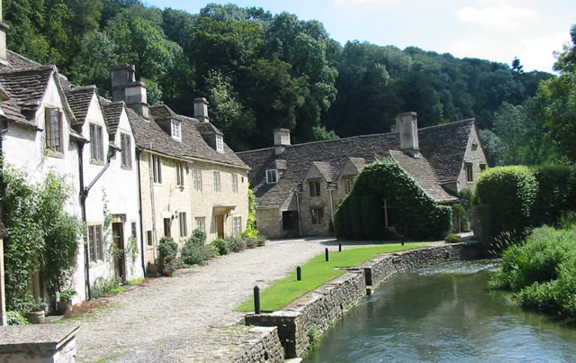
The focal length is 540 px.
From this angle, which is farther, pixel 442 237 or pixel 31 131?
pixel 442 237

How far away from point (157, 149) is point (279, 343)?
14.8 meters

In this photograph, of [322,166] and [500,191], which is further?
[322,166]

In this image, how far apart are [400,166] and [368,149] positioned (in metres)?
9.45

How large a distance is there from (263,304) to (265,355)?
10.3 ft

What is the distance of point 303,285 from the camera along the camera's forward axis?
17312 millimetres

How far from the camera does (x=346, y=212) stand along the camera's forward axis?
3966cm

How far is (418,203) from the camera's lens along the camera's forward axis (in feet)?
122

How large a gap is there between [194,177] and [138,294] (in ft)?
45.6

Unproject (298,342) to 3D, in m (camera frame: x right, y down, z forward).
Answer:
(0.25, 3.84, 12.96)

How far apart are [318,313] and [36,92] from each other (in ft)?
32.6

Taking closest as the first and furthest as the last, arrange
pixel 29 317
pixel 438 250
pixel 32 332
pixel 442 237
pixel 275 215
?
pixel 32 332 < pixel 29 317 < pixel 438 250 < pixel 442 237 < pixel 275 215

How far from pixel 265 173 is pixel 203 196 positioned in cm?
1855

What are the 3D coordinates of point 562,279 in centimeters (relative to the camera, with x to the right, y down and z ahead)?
(854, 305, 1691)

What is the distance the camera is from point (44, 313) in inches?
545

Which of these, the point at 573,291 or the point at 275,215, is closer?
the point at 573,291

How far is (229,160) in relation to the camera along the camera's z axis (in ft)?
123

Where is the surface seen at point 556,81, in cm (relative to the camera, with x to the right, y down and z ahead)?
(1942, -722, 3934)

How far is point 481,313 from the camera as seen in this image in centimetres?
1752

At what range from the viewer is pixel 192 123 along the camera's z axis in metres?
37.5

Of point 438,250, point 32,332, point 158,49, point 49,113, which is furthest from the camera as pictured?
point 158,49

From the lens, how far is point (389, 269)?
26031 mm

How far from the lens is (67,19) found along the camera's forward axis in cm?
6562
